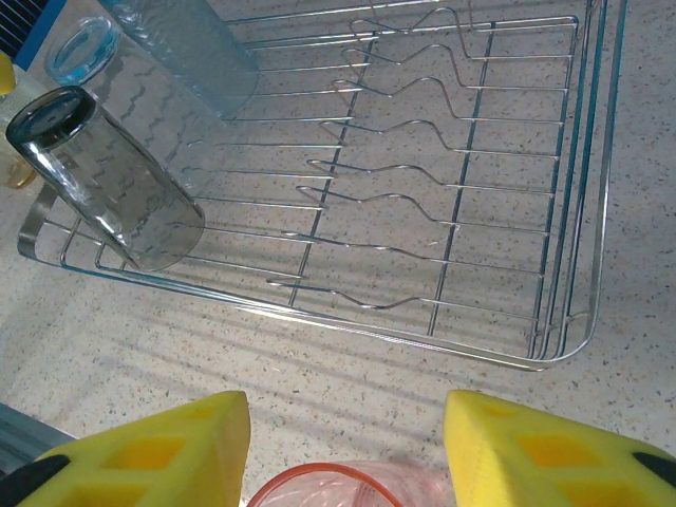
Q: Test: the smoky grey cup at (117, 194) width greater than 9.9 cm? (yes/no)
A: No.
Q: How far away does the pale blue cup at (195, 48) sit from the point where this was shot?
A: Approximately 36.8 cm.
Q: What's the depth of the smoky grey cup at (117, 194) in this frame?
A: Approximately 29.7 cm.
